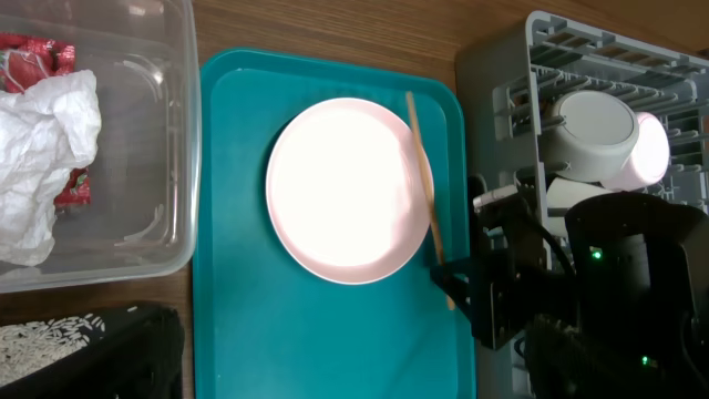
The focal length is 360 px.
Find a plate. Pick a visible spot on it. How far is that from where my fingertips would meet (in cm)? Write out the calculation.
Where the fingertips would meet: at (352, 327), depth ≈ 9.5 cm
Plate: at (346, 197), depth ≈ 37.4 cm
Forward = object depth − fingertip depth = 37.4 − 9.5 = 27.9 cm
Right of the fingertips ≈ -0.9 cm
Down from the fingertips ≈ -3.6 cm
Total distance = √(forward² + right² + down²) = √(27.9² + (-0.9)² + (-3.6)²) = 28.1 cm
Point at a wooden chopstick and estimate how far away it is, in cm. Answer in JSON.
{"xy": [422, 162], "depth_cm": 39.7}
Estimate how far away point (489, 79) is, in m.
0.42
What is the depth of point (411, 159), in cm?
40.4
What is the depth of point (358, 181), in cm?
38.1
